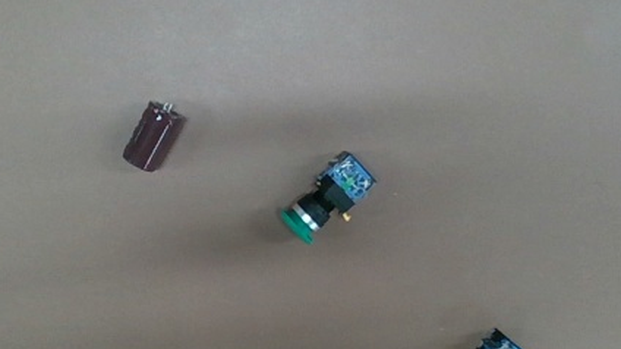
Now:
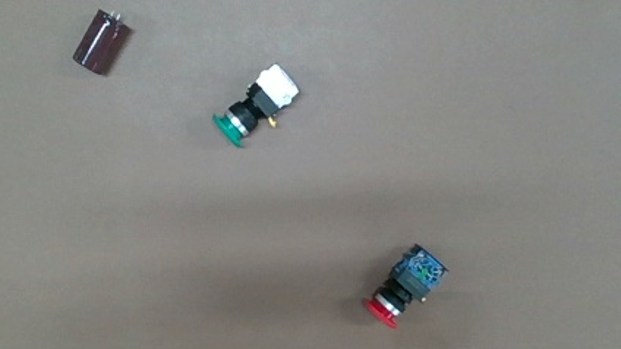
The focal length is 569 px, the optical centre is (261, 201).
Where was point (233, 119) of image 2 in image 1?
[302, 214]
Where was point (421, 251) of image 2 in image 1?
[504, 340]
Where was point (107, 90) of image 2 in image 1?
[160, 184]
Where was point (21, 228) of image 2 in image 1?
[71, 332]
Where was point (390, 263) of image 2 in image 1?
[469, 347]
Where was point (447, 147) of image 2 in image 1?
[530, 228]
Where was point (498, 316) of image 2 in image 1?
out of view
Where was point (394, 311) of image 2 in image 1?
out of view
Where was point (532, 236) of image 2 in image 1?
[618, 315]
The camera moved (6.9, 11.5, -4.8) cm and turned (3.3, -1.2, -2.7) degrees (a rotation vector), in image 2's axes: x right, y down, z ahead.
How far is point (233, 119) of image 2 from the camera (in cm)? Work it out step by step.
In image 1: (302, 214)
Lens distortion: small
Corrected for the turn = (302, 214) rotated by (-3.3, 1.2, 2.7) degrees = (313, 249)
Disparity in y = 249 − 119 = 130 px
Pixels from centre = 249 − 201 = 48 px
Depth = (focal length × move down − pixels from centre × move ahead) / disparity = (569 × 11.5 − 48 × (-4.8)) / 130 = (6543.5 − (-230.4)) / 130 = 6773.9 / 130 = 52.1 cm
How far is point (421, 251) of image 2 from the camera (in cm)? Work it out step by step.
In image 1: (504, 340)
Lens distortion: small
Corrected for the turn = (504, 340) rotated by (-3.3, 1.2, 2.7) degrees = (515, 389)
Disparity in y = 389 − 251 = 138 px
Pixels from centre = 389 − 201 = 188 px
Depth = (focal length × move down − pixels from centre × move ahead) / disparity = (569 × 11.5 − 188 × (-4.8)) / 138 = (6543.5 − (-902.4)) / 138 = 7445.9 / 138 = 54.0 cm
